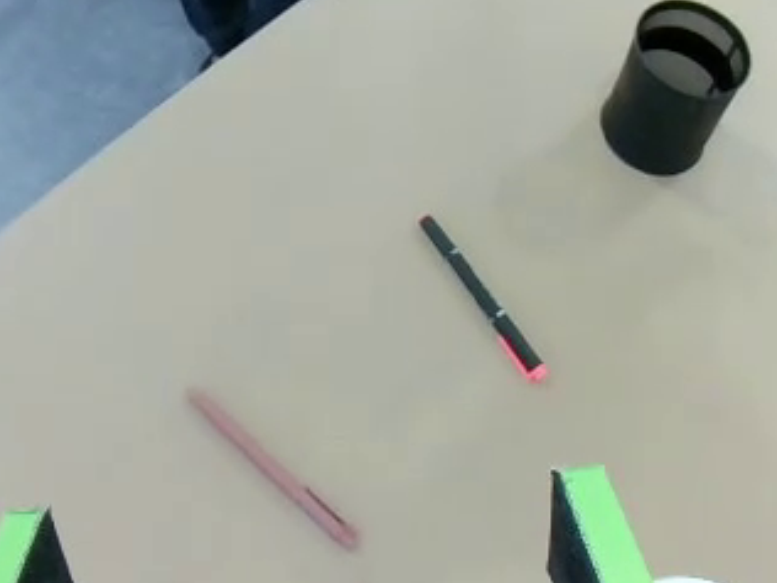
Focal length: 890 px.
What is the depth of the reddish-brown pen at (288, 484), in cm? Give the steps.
Actual size: about 14.0 cm
Opposite edges: (191, 394), (355, 546)
Apparent size = sqrt((355 - 191)^2 + (546 - 394)^2) = 224 px
Distance = focal length * actual size / apparent size = 890 * 14.0 / 224 = 55.6 cm
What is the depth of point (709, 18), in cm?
55.6
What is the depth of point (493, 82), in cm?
65.2
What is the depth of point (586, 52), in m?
0.66
